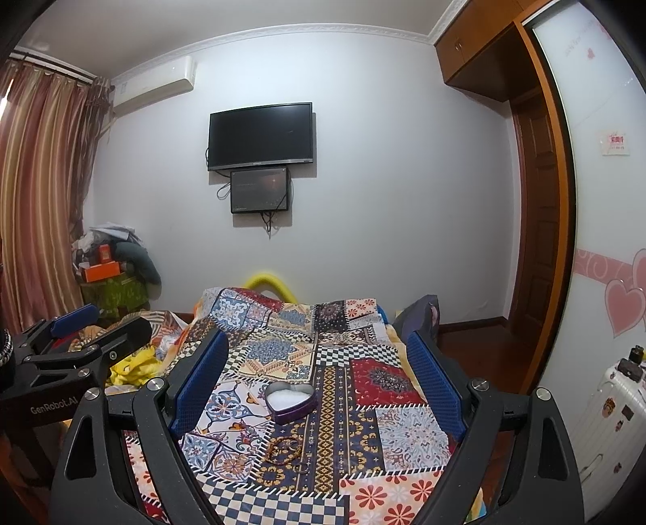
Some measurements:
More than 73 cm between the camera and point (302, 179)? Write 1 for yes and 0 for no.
1

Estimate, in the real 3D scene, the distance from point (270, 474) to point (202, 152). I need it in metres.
~1.893 m

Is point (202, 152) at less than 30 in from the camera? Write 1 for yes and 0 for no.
0

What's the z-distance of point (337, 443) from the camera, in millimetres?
~326 mm

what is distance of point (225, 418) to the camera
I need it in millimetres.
~379 mm

